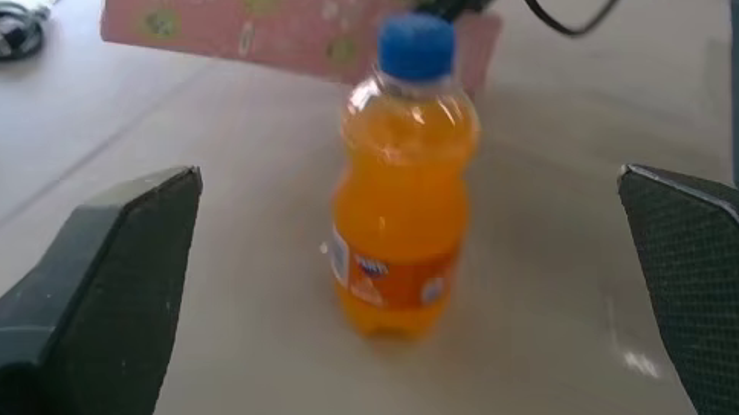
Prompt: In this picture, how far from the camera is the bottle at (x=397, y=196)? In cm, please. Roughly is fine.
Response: 22

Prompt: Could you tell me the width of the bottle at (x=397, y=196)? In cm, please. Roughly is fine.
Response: 5

